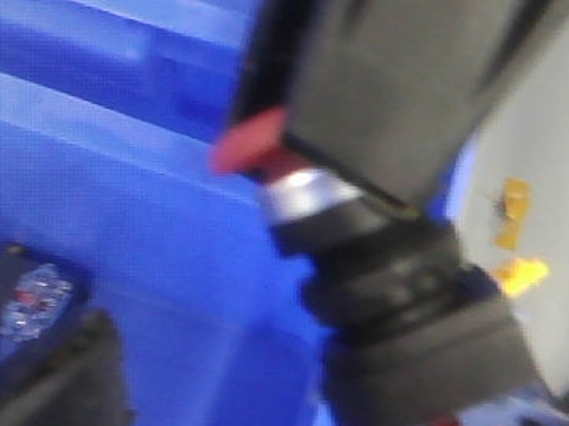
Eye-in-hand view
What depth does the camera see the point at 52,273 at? 0.368 metres.
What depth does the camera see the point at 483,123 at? 0.102 metres.
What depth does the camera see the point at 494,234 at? 1.261 metres.
